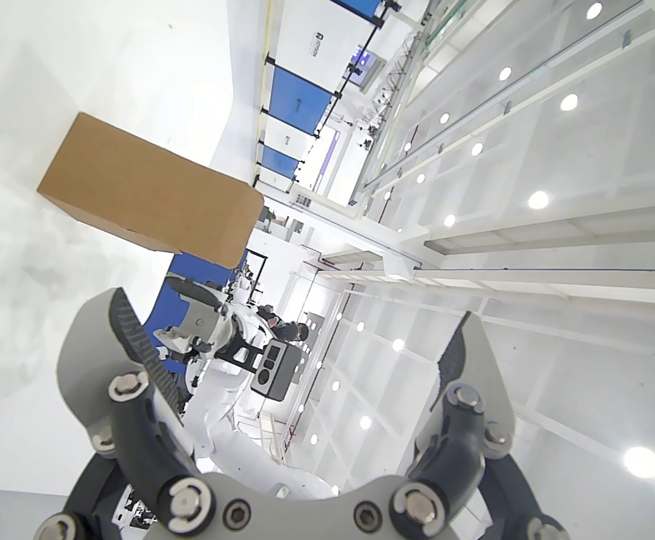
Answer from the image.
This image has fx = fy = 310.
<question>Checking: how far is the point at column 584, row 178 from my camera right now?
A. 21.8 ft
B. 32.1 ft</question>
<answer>A</answer>
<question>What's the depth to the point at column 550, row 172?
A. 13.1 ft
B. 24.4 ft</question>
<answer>B</answer>
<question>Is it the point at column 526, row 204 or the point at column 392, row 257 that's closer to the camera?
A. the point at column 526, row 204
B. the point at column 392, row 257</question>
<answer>A</answer>
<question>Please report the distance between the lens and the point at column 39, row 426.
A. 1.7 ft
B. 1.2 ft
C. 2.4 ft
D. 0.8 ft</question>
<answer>B</answer>
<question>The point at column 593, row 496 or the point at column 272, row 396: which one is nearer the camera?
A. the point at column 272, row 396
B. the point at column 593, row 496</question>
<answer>A</answer>
